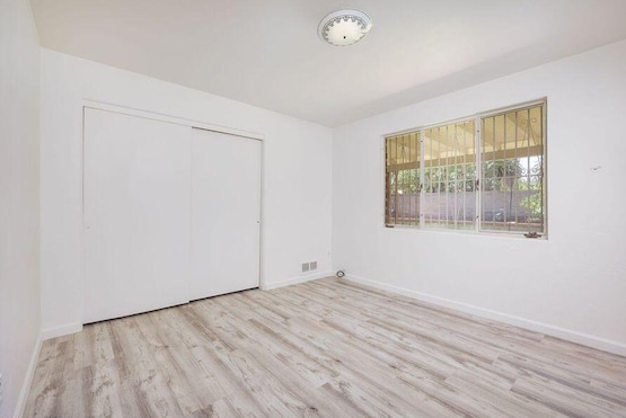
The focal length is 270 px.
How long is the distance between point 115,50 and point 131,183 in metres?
1.29

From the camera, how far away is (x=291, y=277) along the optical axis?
4317mm

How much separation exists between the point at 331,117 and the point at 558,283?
11.6 ft

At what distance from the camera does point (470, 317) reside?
116 inches

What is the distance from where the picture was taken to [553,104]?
8.11 ft

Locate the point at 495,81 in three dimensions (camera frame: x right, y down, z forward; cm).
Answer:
(203, -142, 284)

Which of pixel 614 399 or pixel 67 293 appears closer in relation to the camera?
pixel 614 399

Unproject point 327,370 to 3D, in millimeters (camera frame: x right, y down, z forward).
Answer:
(119, 1219, 2044)

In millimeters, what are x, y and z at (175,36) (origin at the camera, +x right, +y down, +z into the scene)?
(-1153, -1459, 2295)

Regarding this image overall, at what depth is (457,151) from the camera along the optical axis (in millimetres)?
3274

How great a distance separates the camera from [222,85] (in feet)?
10.5

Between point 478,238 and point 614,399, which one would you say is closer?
point 614,399

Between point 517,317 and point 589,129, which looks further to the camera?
point 517,317

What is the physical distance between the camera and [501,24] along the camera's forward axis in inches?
77.5

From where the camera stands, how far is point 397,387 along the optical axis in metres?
1.84

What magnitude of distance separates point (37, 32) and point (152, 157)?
1.29 m

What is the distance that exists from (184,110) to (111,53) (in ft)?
2.74

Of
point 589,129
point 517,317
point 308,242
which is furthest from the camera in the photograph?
point 308,242

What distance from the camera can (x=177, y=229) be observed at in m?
3.31

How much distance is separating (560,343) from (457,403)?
151 cm

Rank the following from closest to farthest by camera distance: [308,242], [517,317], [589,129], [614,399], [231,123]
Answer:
[614,399] < [589,129] < [517,317] < [231,123] < [308,242]

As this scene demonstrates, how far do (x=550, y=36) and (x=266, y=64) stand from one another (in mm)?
2509

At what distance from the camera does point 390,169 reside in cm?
405
